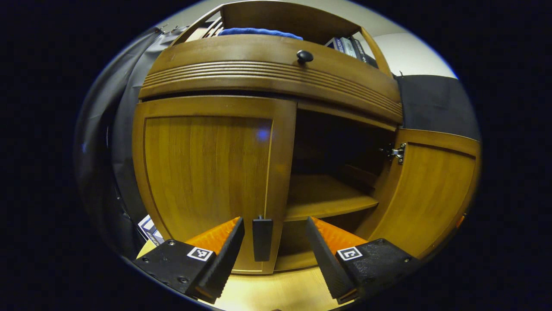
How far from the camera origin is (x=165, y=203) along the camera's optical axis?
180 mm

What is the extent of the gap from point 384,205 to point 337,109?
28.7cm

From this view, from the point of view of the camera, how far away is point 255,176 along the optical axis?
0.20 metres

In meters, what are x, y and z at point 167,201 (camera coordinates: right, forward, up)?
(-0.193, 0.180, -0.090)

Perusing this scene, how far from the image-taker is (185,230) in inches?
7.91

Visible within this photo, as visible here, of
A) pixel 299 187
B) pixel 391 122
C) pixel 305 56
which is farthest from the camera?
pixel 299 187

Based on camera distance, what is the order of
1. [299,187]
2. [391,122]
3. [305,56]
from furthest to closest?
1. [299,187]
2. [391,122]
3. [305,56]

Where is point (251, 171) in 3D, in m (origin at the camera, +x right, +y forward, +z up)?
(-0.034, 0.194, -0.023)

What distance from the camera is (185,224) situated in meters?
0.20

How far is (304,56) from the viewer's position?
5.84 inches

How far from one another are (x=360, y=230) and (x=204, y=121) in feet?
1.58

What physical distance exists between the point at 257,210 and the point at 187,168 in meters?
0.14

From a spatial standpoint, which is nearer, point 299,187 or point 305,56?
point 305,56

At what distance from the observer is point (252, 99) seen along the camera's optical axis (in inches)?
6.50

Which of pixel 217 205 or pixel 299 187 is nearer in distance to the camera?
pixel 217 205

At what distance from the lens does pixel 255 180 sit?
0.20 m

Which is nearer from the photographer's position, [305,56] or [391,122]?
[305,56]

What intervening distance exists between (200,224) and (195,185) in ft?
0.33

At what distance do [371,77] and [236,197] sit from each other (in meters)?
0.37

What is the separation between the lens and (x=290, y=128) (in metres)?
0.19

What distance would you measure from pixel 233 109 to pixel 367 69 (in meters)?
0.28

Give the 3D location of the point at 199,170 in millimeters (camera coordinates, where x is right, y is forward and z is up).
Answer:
(-111, 179, -22)

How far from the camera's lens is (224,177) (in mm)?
189
